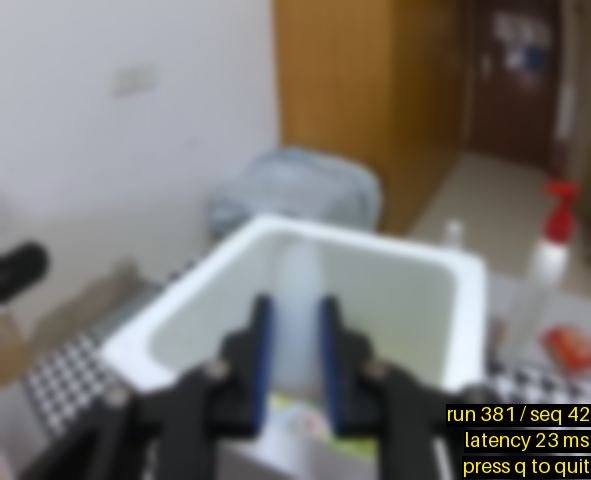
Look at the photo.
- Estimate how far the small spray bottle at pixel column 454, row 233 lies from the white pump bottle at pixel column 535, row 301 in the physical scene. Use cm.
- Estimated: 11.0 centimeters.
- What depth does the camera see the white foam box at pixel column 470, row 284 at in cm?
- I'd say 18.2 centimeters.
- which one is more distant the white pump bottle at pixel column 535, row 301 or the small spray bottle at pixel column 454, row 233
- The small spray bottle is further.
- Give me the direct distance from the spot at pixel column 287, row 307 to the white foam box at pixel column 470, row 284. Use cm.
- They're about 12.3 centimeters apart.
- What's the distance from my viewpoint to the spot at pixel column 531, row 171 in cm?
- Somewhere near 280.0 centimeters.
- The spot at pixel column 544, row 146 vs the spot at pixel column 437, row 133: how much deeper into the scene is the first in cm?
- Depth difference is 67.6 centimeters.
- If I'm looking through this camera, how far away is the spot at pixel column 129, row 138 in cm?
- About 99.4 centimeters.
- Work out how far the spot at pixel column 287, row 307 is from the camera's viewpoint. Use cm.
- Maybe 12.9 centimeters.
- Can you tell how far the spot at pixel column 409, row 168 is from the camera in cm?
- The camera is 164.7 centimeters from the spot at pixel column 409, row 168.
